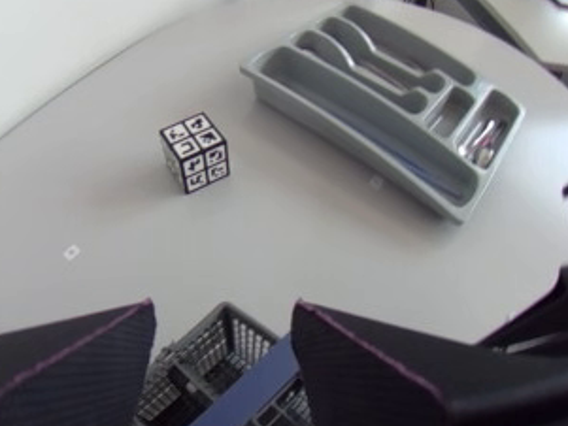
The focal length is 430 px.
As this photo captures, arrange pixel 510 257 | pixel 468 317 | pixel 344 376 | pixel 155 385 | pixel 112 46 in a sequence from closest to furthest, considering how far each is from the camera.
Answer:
pixel 344 376 → pixel 155 385 → pixel 468 317 → pixel 510 257 → pixel 112 46

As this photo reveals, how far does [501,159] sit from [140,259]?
0.478 meters

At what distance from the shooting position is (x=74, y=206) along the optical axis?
48.8 centimetres

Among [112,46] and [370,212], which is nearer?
[370,212]

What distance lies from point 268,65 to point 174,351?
17.59 inches

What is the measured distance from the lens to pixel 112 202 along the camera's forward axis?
0.494m

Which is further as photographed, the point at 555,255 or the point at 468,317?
the point at 555,255

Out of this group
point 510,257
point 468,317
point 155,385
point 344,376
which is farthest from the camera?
point 510,257

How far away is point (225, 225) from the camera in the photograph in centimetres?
48.5

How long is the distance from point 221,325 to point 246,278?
0.134 metres

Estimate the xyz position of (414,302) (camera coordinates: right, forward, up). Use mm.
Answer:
(142, 441, -96)

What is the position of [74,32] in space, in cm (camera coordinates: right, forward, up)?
(-33.3, 59.1, 29.6)

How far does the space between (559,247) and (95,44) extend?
78.2cm

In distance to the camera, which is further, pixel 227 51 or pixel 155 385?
pixel 227 51

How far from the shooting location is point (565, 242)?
49.4 centimetres

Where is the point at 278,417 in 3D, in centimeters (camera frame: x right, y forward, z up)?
(0.0, 26.0, -13.5)

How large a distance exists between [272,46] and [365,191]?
254 mm

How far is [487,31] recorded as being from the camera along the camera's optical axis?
949 mm

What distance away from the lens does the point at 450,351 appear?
6.4cm

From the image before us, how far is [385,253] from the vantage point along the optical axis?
1.556 feet

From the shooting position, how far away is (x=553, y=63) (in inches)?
29.52

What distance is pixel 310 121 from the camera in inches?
21.86

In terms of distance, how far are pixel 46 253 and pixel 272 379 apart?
0.380 metres
